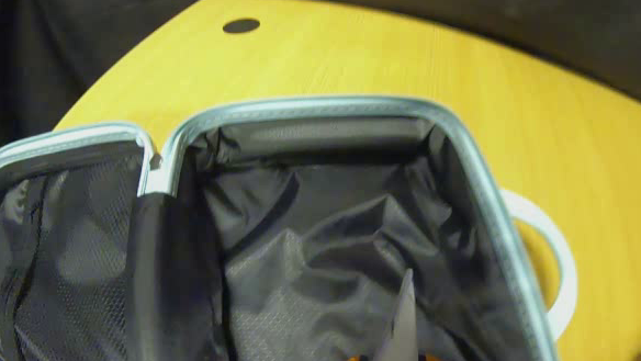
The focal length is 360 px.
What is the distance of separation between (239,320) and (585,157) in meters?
0.458

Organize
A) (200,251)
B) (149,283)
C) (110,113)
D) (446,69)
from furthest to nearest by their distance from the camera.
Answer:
(446,69), (110,113), (200,251), (149,283)

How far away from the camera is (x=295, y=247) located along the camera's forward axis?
0.829 feet

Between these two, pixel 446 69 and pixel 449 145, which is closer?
pixel 449 145

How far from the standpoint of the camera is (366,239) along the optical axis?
0.876 ft

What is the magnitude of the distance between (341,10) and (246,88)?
283 mm

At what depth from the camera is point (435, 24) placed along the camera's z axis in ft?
1.746

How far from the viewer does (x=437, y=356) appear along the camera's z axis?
0.209m

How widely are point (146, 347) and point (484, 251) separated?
22.6cm

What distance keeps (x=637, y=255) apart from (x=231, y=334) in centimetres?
43.6

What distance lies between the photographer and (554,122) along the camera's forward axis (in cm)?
40.7

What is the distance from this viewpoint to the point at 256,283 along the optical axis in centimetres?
23.5

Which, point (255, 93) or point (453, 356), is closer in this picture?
point (453, 356)

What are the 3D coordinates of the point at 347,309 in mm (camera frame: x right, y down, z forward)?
(16, 103, 231)

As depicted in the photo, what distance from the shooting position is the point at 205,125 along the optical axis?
0.855 ft

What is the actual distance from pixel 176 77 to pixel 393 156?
299 millimetres

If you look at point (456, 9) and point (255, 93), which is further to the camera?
point (456, 9)

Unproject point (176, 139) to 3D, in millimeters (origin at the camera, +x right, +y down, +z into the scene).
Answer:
(-106, -35, 240)

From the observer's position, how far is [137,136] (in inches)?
10.04

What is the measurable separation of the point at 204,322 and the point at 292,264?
81mm

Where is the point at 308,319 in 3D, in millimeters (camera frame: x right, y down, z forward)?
(-11, 108, 225)

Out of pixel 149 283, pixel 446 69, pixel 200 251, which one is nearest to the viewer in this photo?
pixel 149 283

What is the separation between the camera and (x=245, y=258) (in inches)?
9.64
